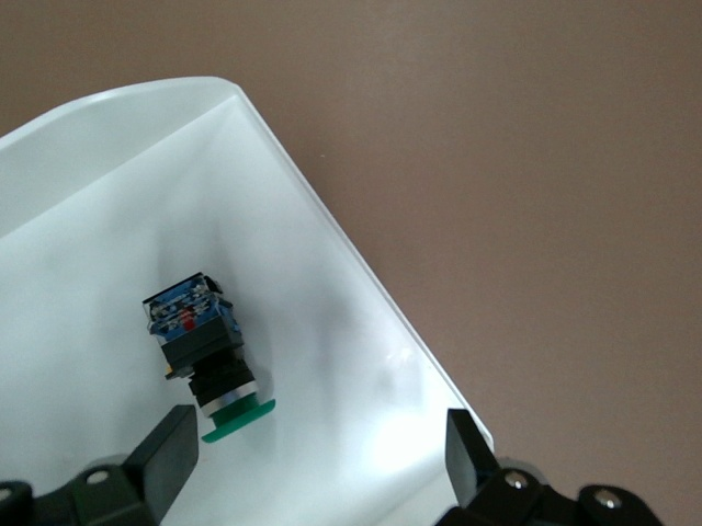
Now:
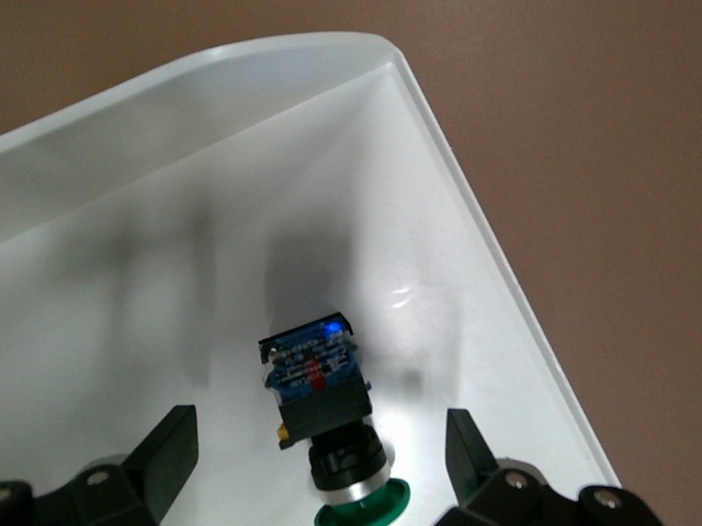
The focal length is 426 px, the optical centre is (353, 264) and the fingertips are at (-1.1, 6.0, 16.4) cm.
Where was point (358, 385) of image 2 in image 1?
[218, 322]
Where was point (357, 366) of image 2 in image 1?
[217, 309]
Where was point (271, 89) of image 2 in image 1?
[142, 124]
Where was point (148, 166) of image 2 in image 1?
[60, 192]
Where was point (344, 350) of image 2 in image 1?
[207, 298]
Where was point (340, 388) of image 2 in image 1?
[205, 326]
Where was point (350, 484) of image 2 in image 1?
[219, 396]
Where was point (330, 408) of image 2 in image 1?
[199, 342]
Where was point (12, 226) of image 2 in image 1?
out of view
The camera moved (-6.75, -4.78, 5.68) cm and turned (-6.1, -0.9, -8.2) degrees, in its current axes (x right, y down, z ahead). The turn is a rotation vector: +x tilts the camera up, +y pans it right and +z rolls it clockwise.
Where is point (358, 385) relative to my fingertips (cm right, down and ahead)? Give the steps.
In image 1: (218, 322)
Lens distortion: small
Without the rotation = (218, 322) rotated by (6.1, 0.9, 8.2) degrees = (223, 257)
Parallax in x = 223 - 358 = -135 px
Pixels from centre = 223 - 353 = -130 px
Depth = (focal length × move right - pixels from centre × move ahead) / parallax = (426 × (-6.75) - (-130) × 5.68) / (-135) = (-2875.5 - (-738.4)) / (-135) = -2137.1 / (-135) = 15.8 cm
Right of the camera = (x - centre x) × depth / focal length = (358 - 353) × 15.8 / 426 = 0.2 cm
Down from the camera = (y - centre y) × depth / focal length = (385 - 264) × 15.8 / 426 = 4.5 cm
From the fingertips = (right, down, depth) - fingertips = (0.2, 4.5, 15.8) - (-1.1, 6.0, 16.4) = (1.3, -1.5, -0.6) cm
Would the fingertips close on that exact spot? maybe
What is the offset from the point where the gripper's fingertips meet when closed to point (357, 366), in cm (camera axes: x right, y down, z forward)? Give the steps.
In image 1: (217, 309)
Lens distortion: small
Without the rotation = (217, 309) rotated by (6.1, 0.9, 8.2) degrees = (223, 244)
Parallax in x = 223 - 357 = -134 px
Pixels from centre = 223 - 353 = -130 px
Depth = (focal length × move right - pixels from centre × move ahead) / parallax = (426 × (-6.75) - (-130) × 5.68) / (-134) = (-2875.5 - (-738.4)) / (-134) = -2137.1 / (-134) = 15.9 cm
Right of the camera = (x - centre x) × depth / focal length = (357 - 353) × 15.9 / 426 = 0.1 cm
Down from the camera = (y - centre y) × depth / focal length = (366 - 264) × 15.9 / 426 = 3.8 cm
From the fingertips = (right, down, depth) - fingertips = (0.1, 3.8, 15.9) - (-1.1, 6.0, 16.4) = (1.2, -2.2, -0.5) cm
Would the fingertips close on that exact spot? no
